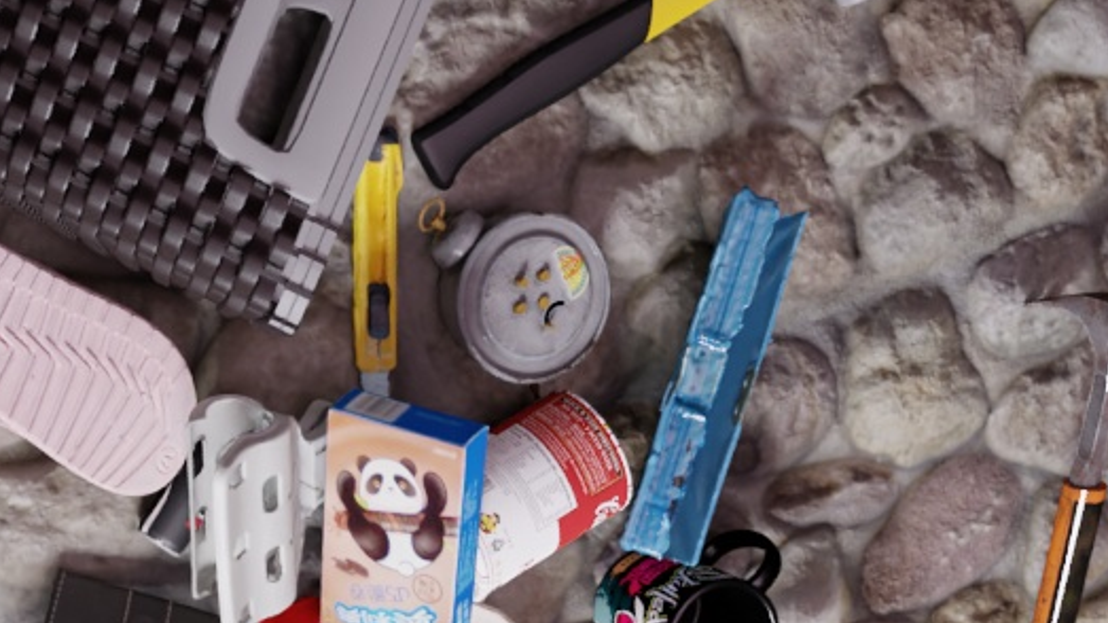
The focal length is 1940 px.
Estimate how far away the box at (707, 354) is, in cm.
121.5
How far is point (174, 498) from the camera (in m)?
1.131
